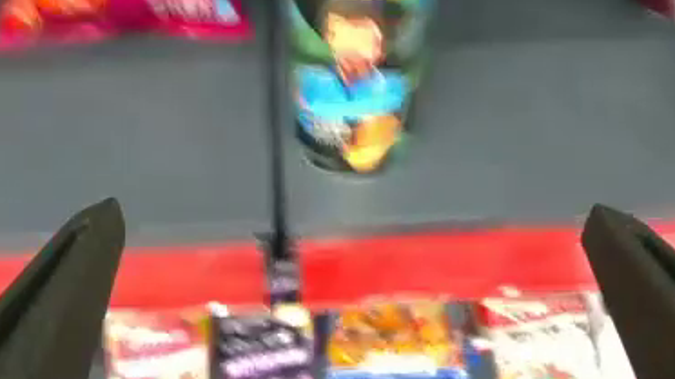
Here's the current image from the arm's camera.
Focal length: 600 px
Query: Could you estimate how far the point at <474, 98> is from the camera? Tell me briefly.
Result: From the lens, the point at <474, 98> is about 36.4 cm away.
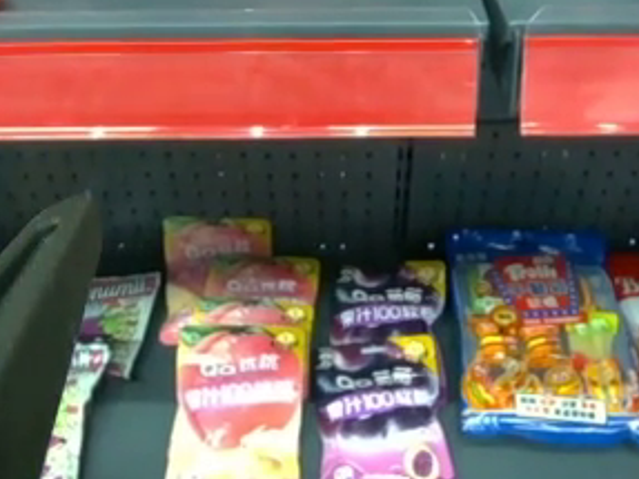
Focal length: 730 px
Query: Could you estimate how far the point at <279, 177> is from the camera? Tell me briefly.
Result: From the lens, the point at <279, 177> is about 72.0 cm away.
